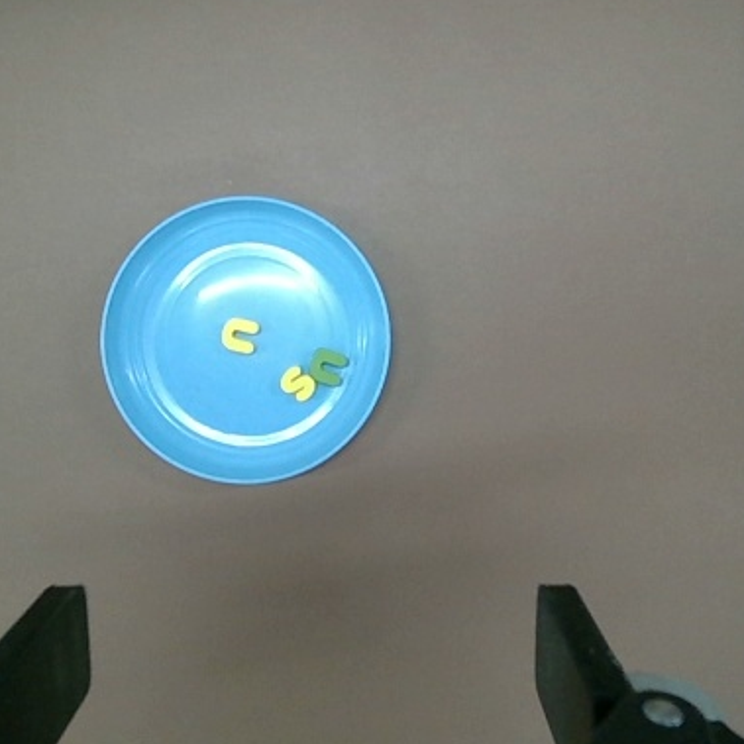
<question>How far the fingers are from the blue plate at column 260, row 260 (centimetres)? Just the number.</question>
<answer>39.5</answer>
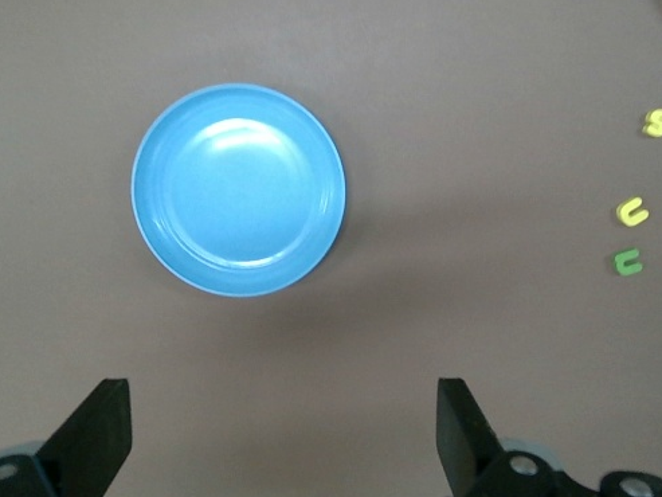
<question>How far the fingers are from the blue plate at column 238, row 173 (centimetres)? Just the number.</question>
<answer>34.9</answer>
